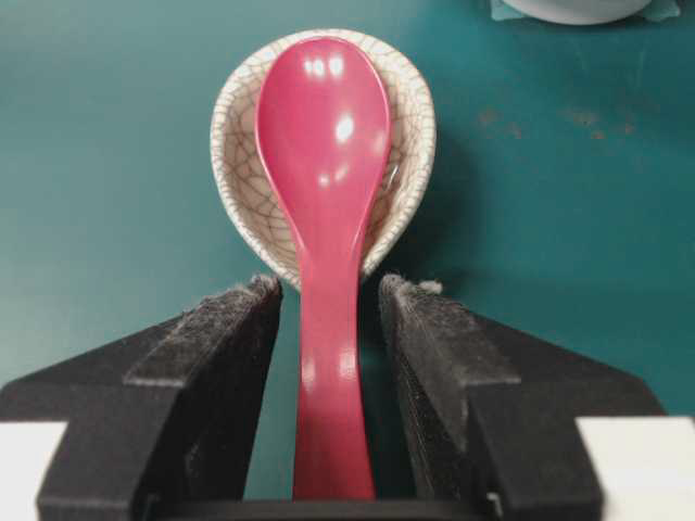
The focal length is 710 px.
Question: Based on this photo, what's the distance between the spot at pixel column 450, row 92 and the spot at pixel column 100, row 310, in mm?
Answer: Approximately 128 mm

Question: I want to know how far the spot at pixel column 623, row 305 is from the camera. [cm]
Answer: Approximately 18.4 cm

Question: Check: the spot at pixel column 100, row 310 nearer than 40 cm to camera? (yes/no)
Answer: Yes

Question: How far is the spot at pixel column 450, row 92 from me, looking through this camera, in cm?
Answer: Approximately 23.0 cm

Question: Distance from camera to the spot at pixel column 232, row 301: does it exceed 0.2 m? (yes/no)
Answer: No

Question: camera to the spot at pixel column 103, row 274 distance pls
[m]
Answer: Approximately 0.199 m

